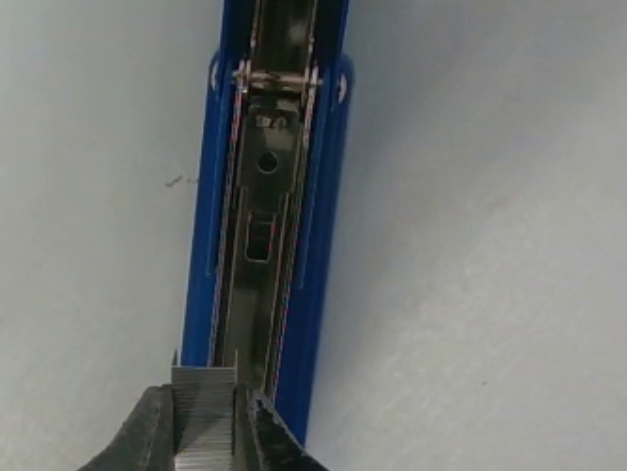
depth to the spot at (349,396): 7.7in
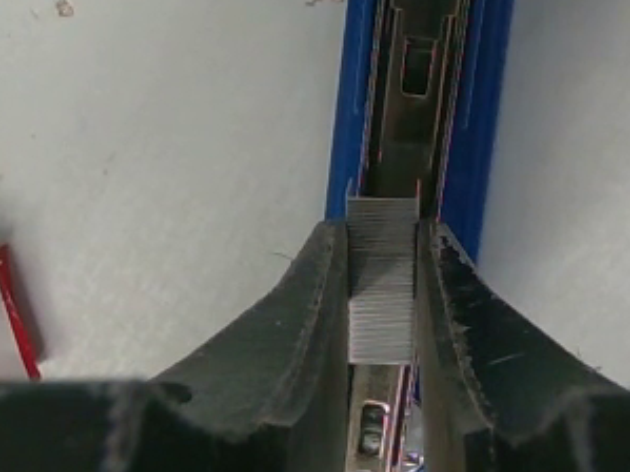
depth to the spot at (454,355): 3.4in
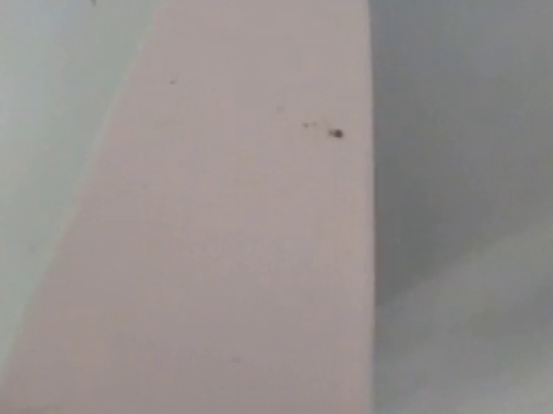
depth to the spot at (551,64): 6.1in
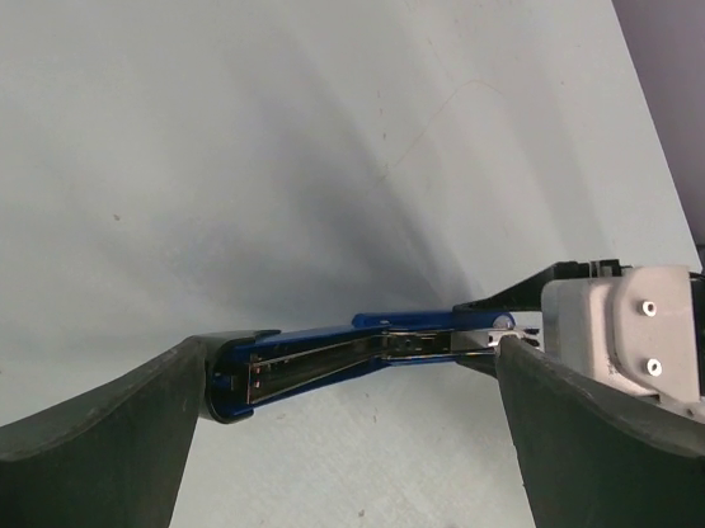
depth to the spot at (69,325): 8.1in
